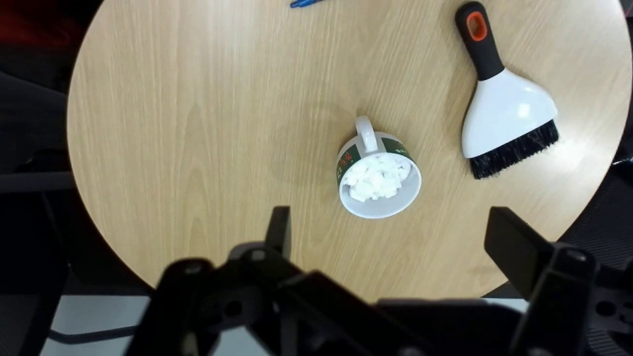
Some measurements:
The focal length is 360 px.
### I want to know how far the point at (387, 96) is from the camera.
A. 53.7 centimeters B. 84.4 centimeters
A

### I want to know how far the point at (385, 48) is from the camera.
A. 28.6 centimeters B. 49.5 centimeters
B

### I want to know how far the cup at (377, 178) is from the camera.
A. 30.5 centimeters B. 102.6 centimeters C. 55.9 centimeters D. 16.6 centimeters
C

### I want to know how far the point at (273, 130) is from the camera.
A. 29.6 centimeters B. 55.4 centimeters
B

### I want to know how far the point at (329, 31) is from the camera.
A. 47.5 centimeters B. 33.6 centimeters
A

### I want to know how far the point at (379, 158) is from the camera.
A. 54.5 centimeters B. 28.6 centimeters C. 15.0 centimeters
A

